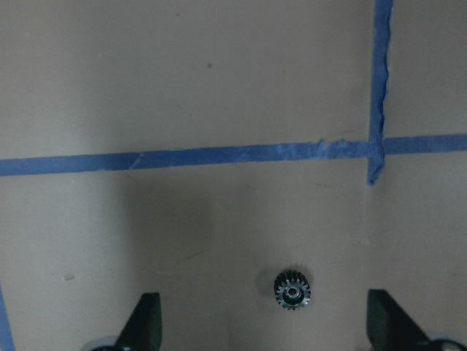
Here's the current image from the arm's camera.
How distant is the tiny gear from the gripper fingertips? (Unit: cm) The straight-line distance between the gripper tips and the tiny gear is 5.6 cm.
